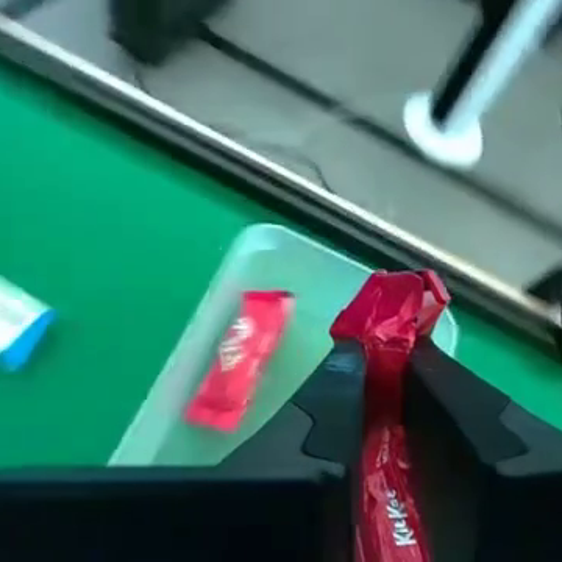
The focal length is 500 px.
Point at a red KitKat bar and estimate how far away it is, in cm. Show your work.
Position in the image: (219, 403)
Edges: (207, 426), (275, 291)
Span in pixels = sqrt((275 - 207)^2 + (426 - 291)^2) = 151 px
Actual span: about 8.6 cm
Depth = focal length * actual span / span in pixels = 500 * 8.6 / 151 = 28.5 cm
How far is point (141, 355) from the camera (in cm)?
28.8
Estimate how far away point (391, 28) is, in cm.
199.9
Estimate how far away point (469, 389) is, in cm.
7.8
